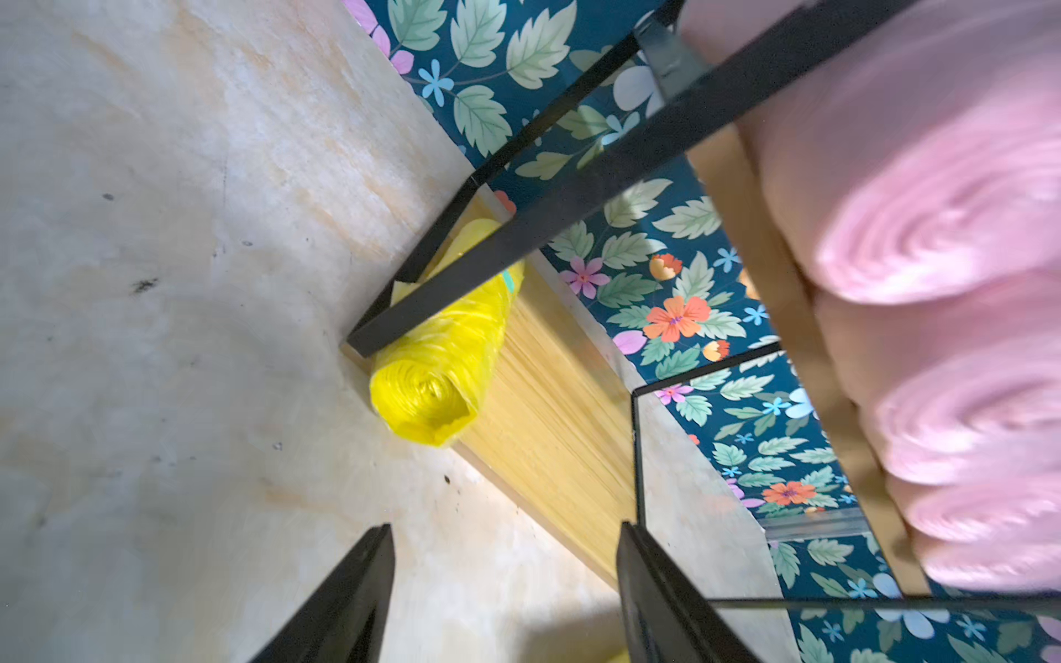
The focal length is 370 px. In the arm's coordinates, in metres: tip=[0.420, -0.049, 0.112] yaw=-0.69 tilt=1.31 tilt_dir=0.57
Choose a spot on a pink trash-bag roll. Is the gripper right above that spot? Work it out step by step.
Pink trash-bag roll: pixel (908, 146)
Where the gripper would land: (327, 584)
Offset right in the picture: about -0.014 m (as if seen from straight overhead; perspective puts the point's pixel right of the landing spot)
Offset up in the picture: about 0.040 m
Picture right, in the arm's axes = (cos(yaw), sin(yaw)) = (cos(-0.69), sin(-0.69)) = (0.771, -0.637)
Picture up, in the arm's axes = (-sin(yaw), cos(yaw)) = (0.637, 0.771)
Move = offset right * picture right + offset up * picture up = -0.014 * (0.771, -0.637) + 0.040 * (0.637, 0.771) = (0.015, 0.040) m
Target = tip + move = (0.420, -0.049) + (0.015, 0.040) = (0.435, -0.009) m
Length of the move = sqrt(0.015^2 + 0.040^2) = 0.043 m
Lined up (within 0.02 m)? 0.043 >= 0.02, so no
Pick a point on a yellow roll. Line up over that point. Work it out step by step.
Yellow roll: pixel (432, 371)
Where the gripper would land: (327, 584)
Offset right in the picture: about -0.008 m (as if seen from straight overhead; perspective puts the point's pixel right of the landing spot)
Offset up in the picture: about 0.062 m
Picture right, in the arm's axes = (cos(yaw), sin(yaw)) = (cos(-0.69), sin(-0.69)) = (0.771, -0.637)
Picture up, in the arm's axes = (-sin(yaw), cos(yaw)) = (0.637, 0.771)
Move = offset right * picture right + offset up * picture up = -0.008 * (0.771, -0.637) + 0.062 * (0.637, 0.771) = (0.033, 0.053) m
Target = tip + move = (0.420, -0.049) + (0.033, 0.053) = (0.453, 0.004) m
Length of the move = sqrt(0.033^2 + 0.053^2) = 0.062 m
Lined up before moving (within 0.02 m)? 0.062 >= 0.02, so no
